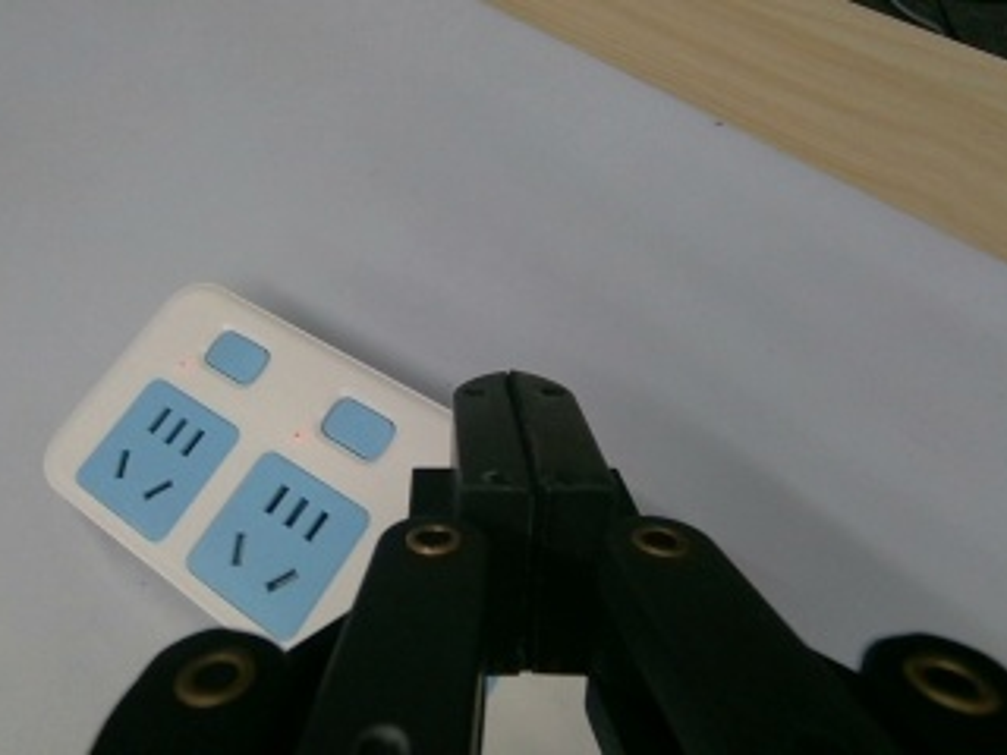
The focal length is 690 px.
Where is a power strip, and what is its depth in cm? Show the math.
Position in the image: (240, 448)
Edge pixels: (164, 575), (326, 343)
Span in the image = sqrt((326 - 164)^2 + (575 - 343)^2) = 283 px
Real span ≈ 6.9 cm
Distance = focal length * real span / span in the image = 690 * 6.9 / 283 = 16.8 cm
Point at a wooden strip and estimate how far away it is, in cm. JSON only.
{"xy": [948, 130], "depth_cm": 22.4}
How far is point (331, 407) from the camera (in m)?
0.173
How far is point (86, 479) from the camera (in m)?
0.177
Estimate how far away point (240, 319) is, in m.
0.190
